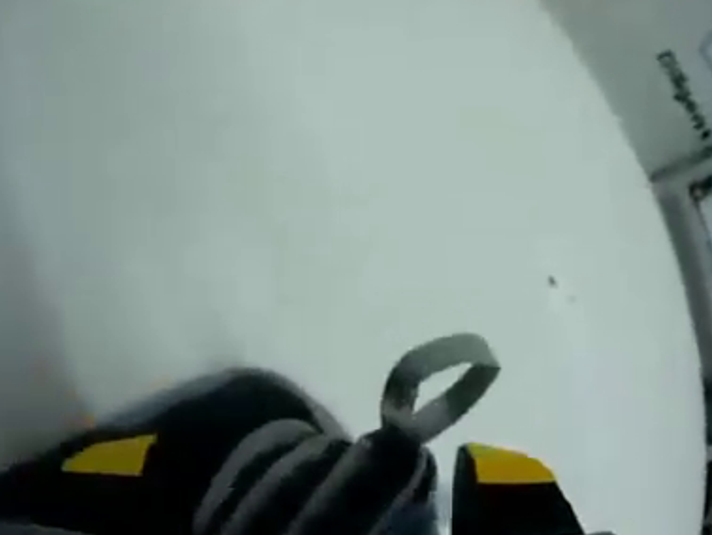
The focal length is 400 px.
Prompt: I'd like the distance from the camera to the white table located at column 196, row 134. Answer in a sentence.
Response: From the viewpoint of this photo, the white table located at column 196, row 134 is 18.4 centimeters away.

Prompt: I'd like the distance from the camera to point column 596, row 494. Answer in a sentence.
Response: From the viewpoint of this photo, point column 596, row 494 is 29.8 centimeters away.

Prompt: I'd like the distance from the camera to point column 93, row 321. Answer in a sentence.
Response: From the viewpoint of this photo, point column 93, row 321 is 13.7 centimeters away.

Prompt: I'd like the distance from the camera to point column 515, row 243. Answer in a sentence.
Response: From the viewpoint of this photo, point column 515, row 243 is 29.6 centimeters away.

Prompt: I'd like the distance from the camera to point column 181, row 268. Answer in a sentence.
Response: From the viewpoint of this photo, point column 181, row 268 is 16.4 centimeters away.

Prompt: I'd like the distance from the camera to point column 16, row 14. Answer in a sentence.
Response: From the viewpoint of this photo, point column 16, row 14 is 13.7 centimeters away.

